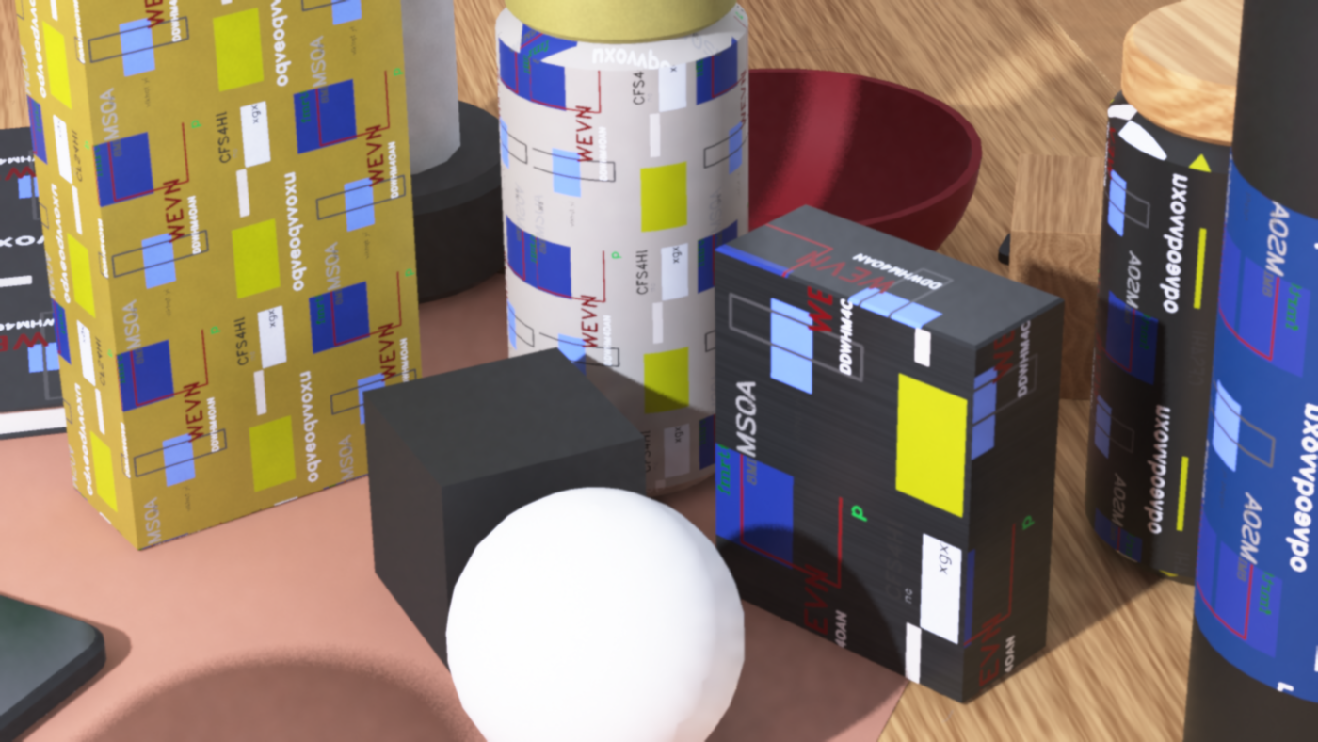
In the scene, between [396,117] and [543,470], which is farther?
[396,117]

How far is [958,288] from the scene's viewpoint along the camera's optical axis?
0.694 metres

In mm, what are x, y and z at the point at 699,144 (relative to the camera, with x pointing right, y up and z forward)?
(10, 56, 753)

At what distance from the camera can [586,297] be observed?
2.517 feet

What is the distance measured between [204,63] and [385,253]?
7.9 cm

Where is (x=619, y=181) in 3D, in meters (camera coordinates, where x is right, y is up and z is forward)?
(-0.010, 0.047, 0.751)

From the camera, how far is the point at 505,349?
0.876m

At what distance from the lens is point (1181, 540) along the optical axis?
747 millimetres

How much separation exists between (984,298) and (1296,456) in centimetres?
9.5

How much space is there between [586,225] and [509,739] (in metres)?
0.152

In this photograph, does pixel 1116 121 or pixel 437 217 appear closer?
pixel 1116 121

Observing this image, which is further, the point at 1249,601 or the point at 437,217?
the point at 437,217

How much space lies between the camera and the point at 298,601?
0.758m

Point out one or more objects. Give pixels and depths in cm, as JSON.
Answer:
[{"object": "box", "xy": [887, 446], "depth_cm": 69.9}]

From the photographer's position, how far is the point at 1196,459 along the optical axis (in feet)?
2.414

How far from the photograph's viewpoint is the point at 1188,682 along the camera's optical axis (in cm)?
68.6

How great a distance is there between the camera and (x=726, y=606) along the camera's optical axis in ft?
2.184

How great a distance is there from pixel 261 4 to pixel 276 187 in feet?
0.161
